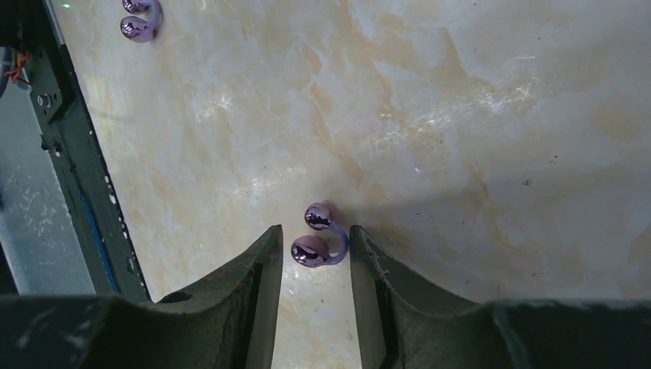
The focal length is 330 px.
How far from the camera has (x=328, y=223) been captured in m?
0.153

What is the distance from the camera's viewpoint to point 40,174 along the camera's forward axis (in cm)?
40.3

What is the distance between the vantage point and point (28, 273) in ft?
1.852

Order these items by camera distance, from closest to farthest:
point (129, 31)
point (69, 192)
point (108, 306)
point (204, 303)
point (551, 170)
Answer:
point (108, 306) < point (204, 303) < point (551, 170) < point (129, 31) < point (69, 192)

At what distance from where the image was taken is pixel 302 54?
14.8 centimetres

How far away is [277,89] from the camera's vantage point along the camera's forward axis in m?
0.161

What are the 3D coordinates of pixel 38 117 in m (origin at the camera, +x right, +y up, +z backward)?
(-0.315, 0.076, -0.360)

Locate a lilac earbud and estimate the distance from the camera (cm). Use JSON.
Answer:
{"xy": [310, 251], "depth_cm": 15.3}

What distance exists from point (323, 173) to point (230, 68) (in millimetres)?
79

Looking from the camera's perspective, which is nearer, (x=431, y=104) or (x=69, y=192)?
(x=431, y=104)

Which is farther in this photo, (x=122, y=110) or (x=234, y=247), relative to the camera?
(x=122, y=110)

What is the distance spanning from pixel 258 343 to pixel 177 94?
0.582 ft

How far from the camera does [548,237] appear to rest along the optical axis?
0.352 ft

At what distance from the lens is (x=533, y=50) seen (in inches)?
3.89

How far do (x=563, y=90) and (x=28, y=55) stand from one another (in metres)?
0.431

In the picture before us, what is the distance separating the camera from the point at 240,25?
166 millimetres

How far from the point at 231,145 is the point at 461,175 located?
0.127 m

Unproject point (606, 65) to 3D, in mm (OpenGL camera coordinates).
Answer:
(77, 33, -90)
